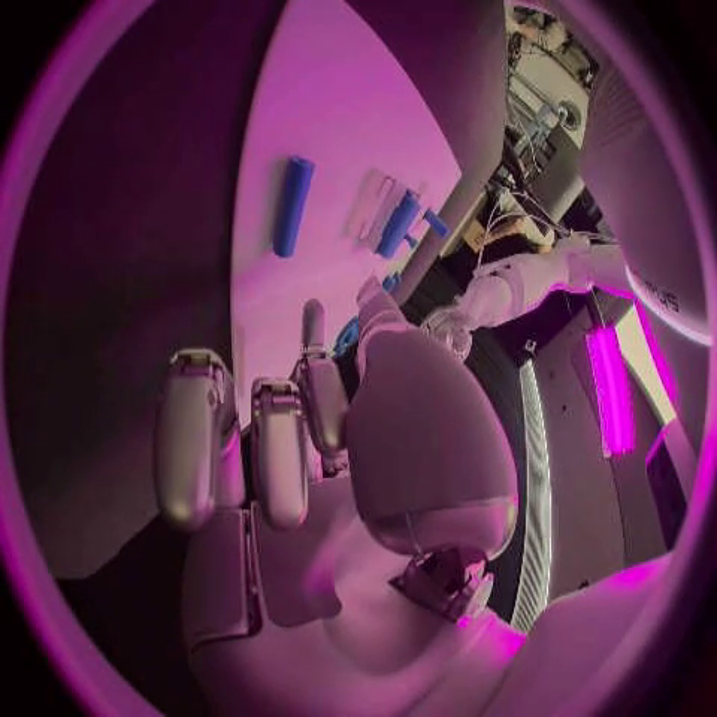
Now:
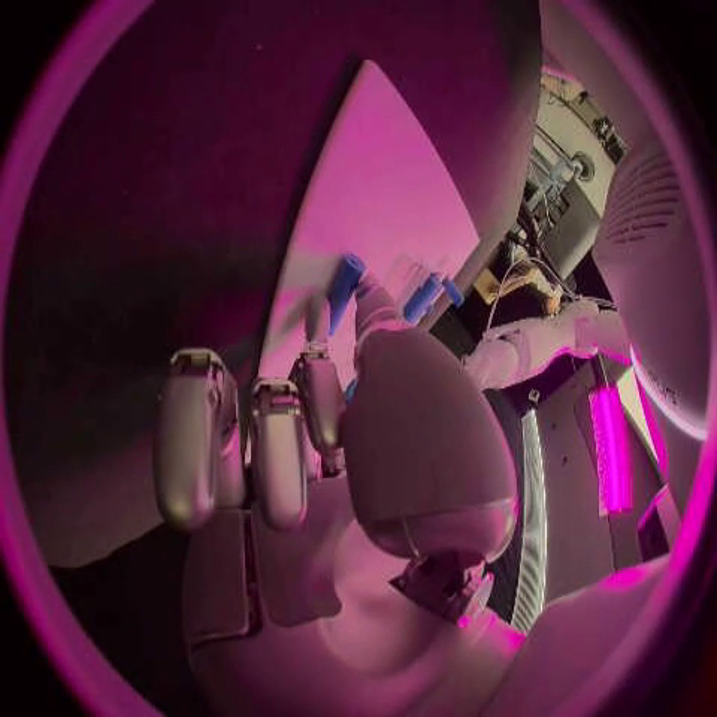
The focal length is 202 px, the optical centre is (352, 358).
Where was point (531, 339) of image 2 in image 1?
[522, 274]
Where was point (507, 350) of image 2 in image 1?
[498, 285]
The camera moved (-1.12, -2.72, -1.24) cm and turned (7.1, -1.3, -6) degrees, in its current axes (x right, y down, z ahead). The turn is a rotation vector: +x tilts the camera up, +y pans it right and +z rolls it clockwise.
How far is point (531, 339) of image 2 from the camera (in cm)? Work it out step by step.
In image 1: (522, 274)
Lens distortion: too large to triangulate
Depth by eye ≈ 34.1 cm
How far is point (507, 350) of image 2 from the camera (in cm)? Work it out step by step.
In image 1: (498, 285)
Lens distortion: too large to triangulate
Depth by eye ≈ 35.7 cm
